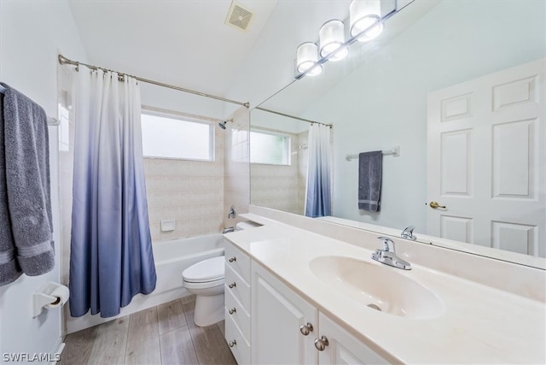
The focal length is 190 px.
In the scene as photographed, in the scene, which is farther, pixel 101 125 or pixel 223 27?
pixel 223 27

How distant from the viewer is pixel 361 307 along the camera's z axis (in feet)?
1.81

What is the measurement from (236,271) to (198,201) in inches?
62.1

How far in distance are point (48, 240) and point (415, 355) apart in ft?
4.52

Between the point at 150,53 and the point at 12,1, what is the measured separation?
46.3 inches

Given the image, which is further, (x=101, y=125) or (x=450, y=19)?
(x=101, y=125)

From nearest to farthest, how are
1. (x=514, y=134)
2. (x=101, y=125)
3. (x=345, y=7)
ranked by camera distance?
(x=514, y=134)
(x=345, y=7)
(x=101, y=125)

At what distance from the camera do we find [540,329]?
463 millimetres

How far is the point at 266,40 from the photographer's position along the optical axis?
1.89 m

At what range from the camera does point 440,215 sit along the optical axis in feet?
2.72

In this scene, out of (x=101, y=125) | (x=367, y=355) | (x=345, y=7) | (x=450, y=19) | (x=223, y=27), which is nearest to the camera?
(x=367, y=355)

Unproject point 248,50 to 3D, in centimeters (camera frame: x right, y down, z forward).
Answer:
(-27, -147, 215)

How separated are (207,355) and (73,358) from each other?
2.83 feet

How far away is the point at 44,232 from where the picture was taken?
84 cm

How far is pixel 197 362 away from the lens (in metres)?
1.23

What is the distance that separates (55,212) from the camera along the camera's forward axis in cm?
127

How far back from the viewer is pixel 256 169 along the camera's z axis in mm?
2037

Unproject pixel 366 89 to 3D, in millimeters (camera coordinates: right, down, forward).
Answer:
(530, -528, 1099)

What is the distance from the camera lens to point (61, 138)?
4.63ft

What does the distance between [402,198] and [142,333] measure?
6.60 ft

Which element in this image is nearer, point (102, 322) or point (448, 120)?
point (448, 120)

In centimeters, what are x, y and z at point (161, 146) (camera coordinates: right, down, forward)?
(-132, -43, 230)

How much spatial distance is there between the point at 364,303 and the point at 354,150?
79 cm
